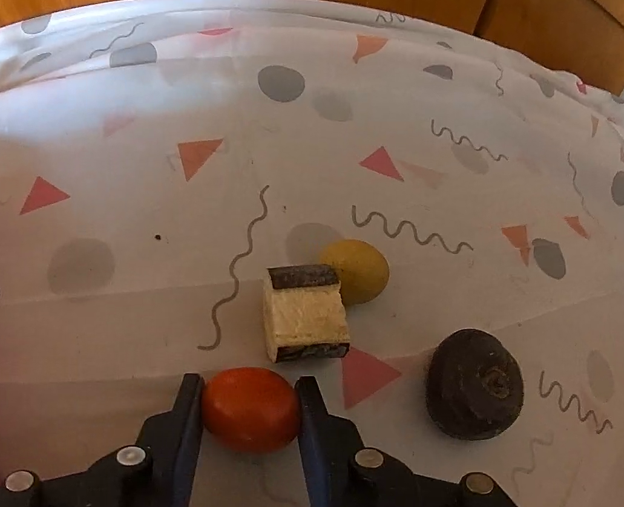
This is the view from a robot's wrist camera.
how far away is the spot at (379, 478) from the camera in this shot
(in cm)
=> That's 6.7cm.
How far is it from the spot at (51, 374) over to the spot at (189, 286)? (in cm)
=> Close to 6.4cm.
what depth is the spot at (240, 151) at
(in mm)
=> Roughly 190mm from the viewpoint.
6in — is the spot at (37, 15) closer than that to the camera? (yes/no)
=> No
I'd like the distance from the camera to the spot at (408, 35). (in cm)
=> I'd say 32.6cm.
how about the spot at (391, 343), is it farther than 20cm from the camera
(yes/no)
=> No
